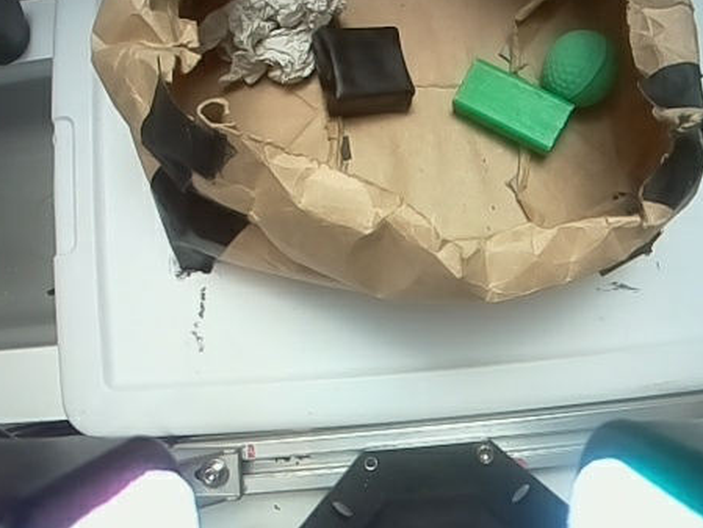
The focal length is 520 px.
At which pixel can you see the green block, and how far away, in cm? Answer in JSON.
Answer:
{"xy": [514, 105], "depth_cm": 28.5}

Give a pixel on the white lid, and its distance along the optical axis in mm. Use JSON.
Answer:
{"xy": [360, 340], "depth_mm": 296}

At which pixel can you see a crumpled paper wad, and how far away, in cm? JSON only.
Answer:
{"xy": [265, 22], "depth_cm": 29.5}

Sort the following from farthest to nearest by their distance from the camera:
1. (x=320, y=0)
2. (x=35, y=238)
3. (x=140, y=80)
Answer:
(x=35, y=238) > (x=320, y=0) > (x=140, y=80)

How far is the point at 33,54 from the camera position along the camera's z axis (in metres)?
0.36

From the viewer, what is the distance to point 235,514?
0.30 metres

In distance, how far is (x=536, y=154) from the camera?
0.29 m

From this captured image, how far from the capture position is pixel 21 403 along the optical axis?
32.6cm

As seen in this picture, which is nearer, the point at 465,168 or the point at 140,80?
the point at 140,80

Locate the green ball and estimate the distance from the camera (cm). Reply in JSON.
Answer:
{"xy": [581, 66], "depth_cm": 27.1}

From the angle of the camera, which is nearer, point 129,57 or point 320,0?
point 129,57

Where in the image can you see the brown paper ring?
(409, 254)

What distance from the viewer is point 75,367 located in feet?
1.02

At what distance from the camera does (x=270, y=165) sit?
0.634ft

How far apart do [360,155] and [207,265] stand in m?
0.11

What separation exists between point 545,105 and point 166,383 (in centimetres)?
26.7

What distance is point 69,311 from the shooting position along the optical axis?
1.021 feet

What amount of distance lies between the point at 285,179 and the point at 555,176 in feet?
0.57

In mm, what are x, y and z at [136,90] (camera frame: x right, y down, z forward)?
(-88, -71, 212)

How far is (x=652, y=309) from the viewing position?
0.29 m

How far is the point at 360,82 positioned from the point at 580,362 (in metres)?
0.20

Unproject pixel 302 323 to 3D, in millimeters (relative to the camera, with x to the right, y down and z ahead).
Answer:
(-28, 34, 299)
